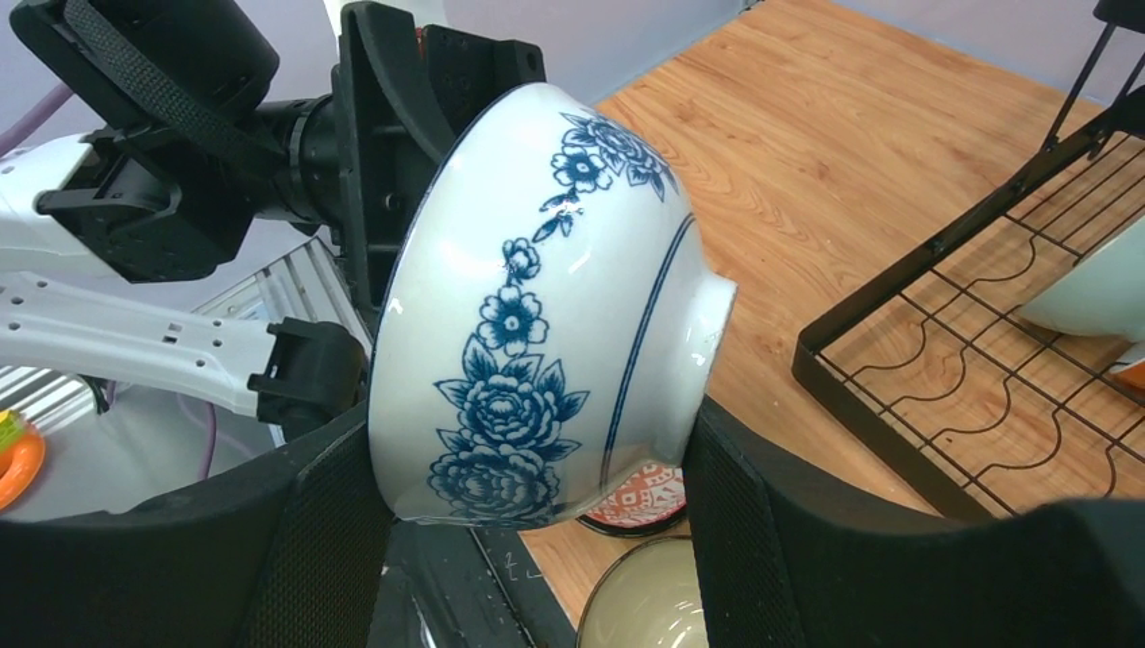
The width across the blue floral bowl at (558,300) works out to 6.5 centimeters.
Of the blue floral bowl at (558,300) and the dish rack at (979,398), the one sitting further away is the dish rack.
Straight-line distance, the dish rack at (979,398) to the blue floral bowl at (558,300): 47.7 centimeters.
